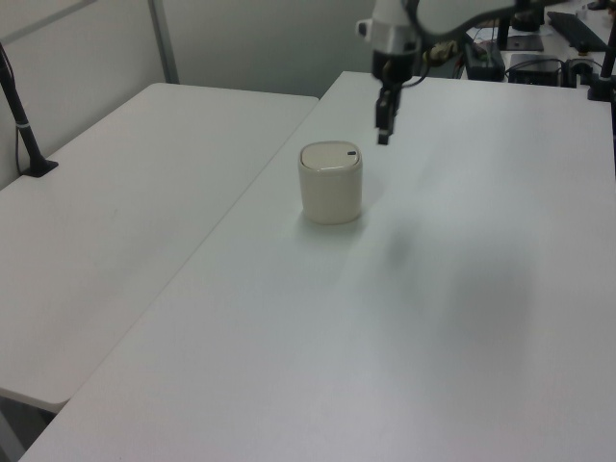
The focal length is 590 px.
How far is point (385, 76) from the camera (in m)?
1.02
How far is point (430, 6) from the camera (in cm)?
84.1
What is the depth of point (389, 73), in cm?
101.9
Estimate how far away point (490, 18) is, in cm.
83.8
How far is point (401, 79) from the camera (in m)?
1.03
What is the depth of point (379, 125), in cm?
106.8
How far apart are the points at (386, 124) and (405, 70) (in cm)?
9.9
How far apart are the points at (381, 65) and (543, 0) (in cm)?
29.0
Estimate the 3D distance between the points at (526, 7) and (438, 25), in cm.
12.1
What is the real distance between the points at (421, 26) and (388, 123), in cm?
21.9
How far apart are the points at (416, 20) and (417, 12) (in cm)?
1.4
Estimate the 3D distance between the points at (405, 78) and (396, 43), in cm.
7.1
